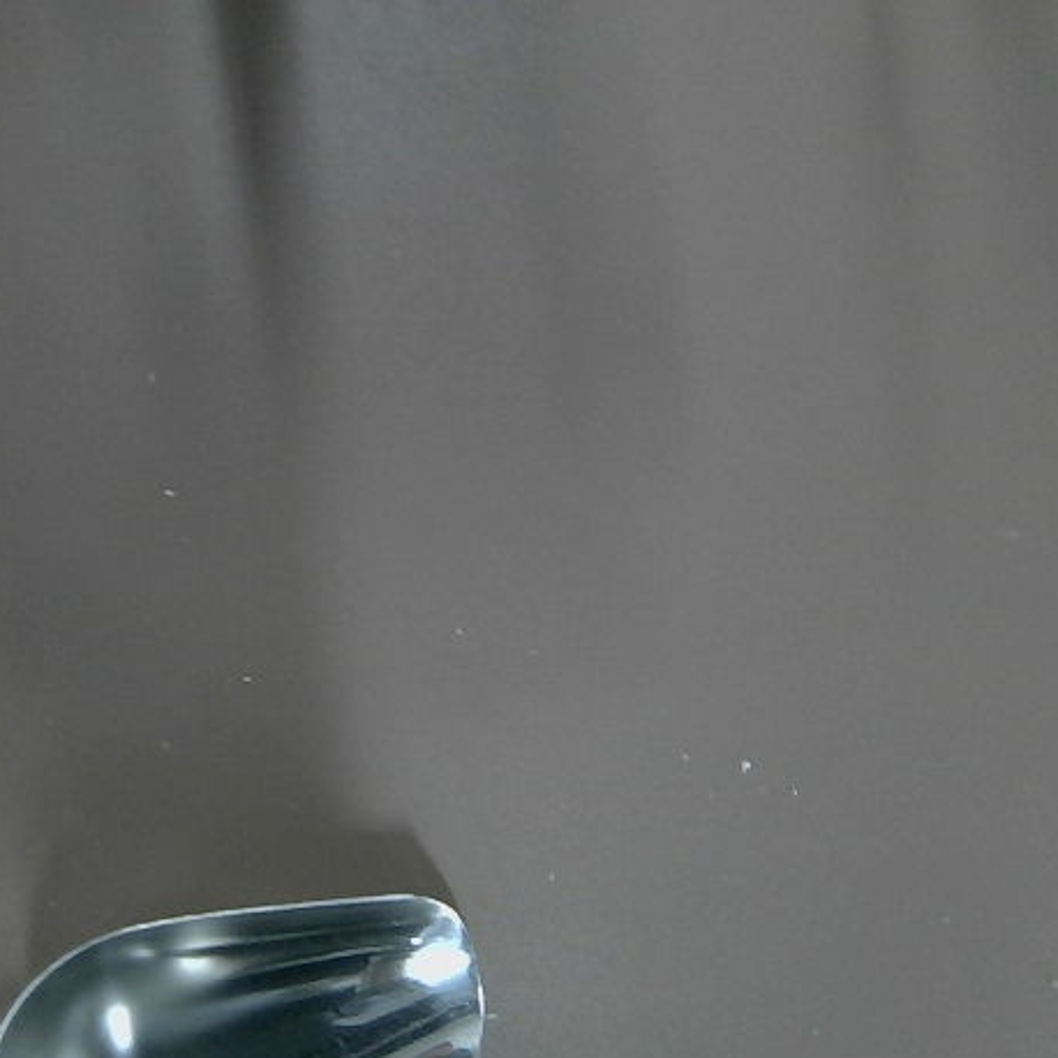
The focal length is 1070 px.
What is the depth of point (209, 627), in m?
0.342
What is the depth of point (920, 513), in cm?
33.4
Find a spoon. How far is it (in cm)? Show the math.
Location: (317, 1003)
Opposite edges: (15, 1002), (481, 1002)
Span in the image = 481 - 15 = 466 px
Physical span ~ 14.0 cm
Depth = focal length * physical span / span in the image = 1070 * 14.0 / 466 = 32.1 cm
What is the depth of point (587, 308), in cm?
33.5
